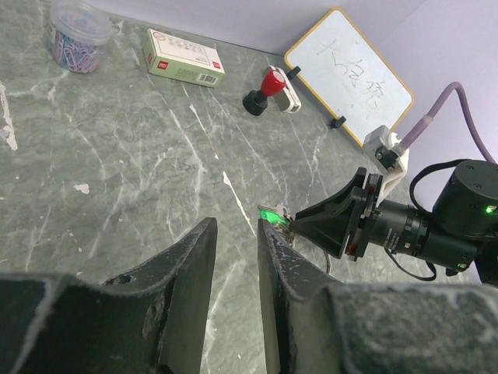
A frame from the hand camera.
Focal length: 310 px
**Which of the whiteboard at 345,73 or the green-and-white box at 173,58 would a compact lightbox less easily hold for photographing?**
The whiteboard

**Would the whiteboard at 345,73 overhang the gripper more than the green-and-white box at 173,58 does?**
Yes

